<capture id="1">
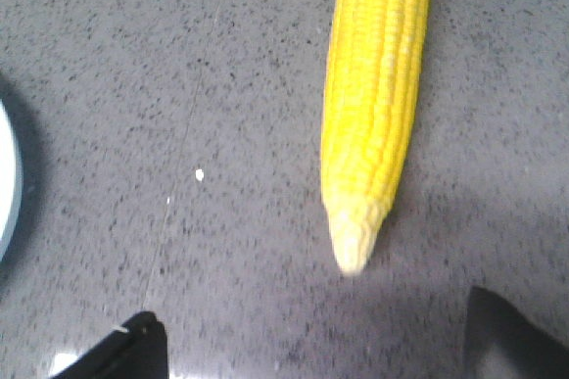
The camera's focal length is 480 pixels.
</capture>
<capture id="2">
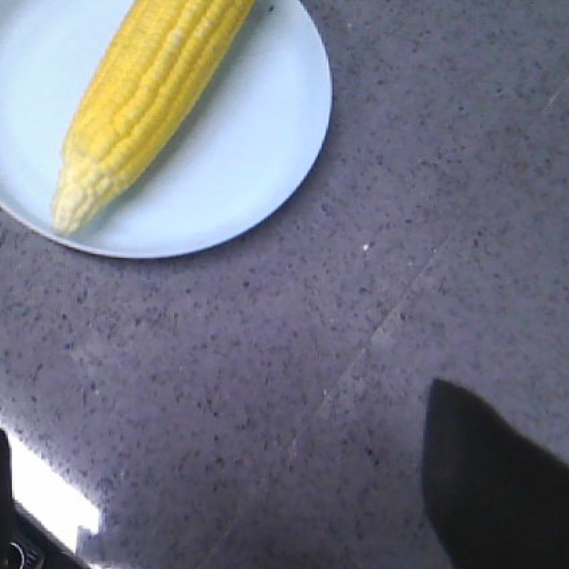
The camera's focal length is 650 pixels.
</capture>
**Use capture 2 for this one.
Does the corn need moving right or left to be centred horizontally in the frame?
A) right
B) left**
A

